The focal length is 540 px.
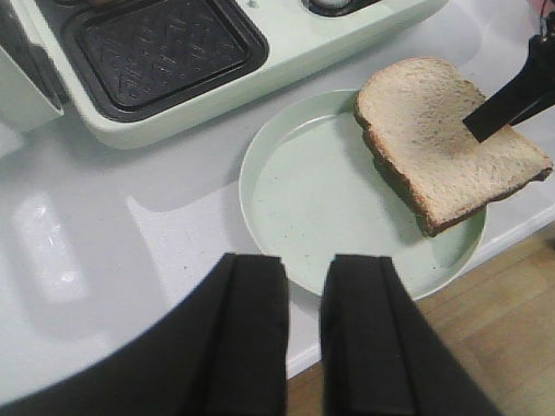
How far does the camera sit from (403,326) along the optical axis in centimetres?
9.1

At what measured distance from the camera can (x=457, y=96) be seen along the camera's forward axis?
16.33 inches

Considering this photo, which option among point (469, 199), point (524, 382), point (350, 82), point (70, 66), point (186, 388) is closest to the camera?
point (186, 388)

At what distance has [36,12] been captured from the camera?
42.9 cm

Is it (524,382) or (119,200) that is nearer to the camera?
(119,200)

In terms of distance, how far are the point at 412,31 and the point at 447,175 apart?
191 mm

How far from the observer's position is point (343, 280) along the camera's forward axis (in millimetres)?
105

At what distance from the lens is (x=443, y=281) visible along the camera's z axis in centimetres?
36.5

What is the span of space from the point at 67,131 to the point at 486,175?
0.330 metres

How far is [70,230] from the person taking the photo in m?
0.406

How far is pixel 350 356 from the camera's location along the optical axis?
8.3cm

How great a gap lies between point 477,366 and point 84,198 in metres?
0.979

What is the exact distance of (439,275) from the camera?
37.9cm

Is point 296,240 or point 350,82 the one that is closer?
point 296,240

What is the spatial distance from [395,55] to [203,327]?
44.9cm

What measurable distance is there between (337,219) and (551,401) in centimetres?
95.3

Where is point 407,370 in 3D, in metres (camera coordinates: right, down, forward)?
(0.019, 0.024, 0.080)

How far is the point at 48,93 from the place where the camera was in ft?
1.103

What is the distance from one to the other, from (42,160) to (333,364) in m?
0.398

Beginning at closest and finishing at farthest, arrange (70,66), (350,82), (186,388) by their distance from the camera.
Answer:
(186,388) → (70,66) → (350,82)

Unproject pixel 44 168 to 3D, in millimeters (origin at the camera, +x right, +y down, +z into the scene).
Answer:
(-181, -32, 430)

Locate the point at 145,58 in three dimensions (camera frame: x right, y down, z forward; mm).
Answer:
(-102, -115, 414)

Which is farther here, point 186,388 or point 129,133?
point 129,133
